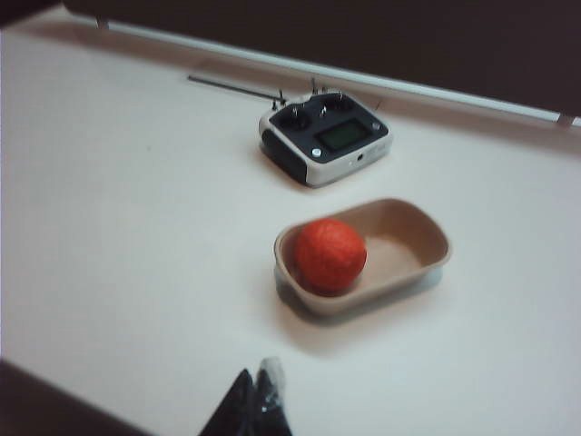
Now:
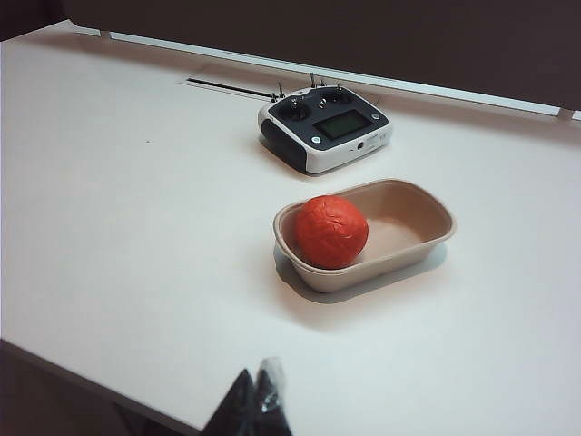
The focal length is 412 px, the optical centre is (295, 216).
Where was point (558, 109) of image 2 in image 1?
[559, 115]
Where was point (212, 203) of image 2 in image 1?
[214, 217]
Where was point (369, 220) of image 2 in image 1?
[367, 239]
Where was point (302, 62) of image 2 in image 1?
[303, 58]
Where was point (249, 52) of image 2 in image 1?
[249, 46]
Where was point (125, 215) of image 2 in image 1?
[128, 231]
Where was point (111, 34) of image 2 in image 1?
[109, 25]
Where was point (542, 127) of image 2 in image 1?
[542, 134]
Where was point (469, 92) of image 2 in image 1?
[471, 96]
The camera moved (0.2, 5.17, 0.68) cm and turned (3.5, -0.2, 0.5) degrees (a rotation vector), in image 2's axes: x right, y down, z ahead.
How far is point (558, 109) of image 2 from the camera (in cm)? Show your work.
Match in image 1: (559, 115)
Lens distortion: small
With the camera's turn undone = (559, 115) rotated by (-3.5, 0.2, -0.5) degrees = (557, 139)
Shift in y = 139 - 109 = 30 px
Pixels from centre = 139 - 216 = -77 px
Depth = (focal length * move down - pixels from centre * move ahead) / shift = (412 * 5.17 - (-77) * 0.68) / 30 = (2130.04 - (-52.36)) / 30 = 2182.4 / 30 = 72.7 cm
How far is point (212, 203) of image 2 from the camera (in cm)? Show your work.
Match in image 1: (214, 217)
Lens distortion: small
With the camera's turn undone = (214, 217) rotated by (-3.5, 0.2, -0.5) degrees = (215, 243)
Shift in y = 243 - 203 = 40 px
Pixels from centre = 243 - 216 = 27 px
Depth = (focal length * move down - pixels from centre * move ahead) / shift = (412 * 5.17 - 27 * 0.68) / 40 = (2130.04 - 18.36) / 40 = 2111.68 / 40 = 52.8 cm
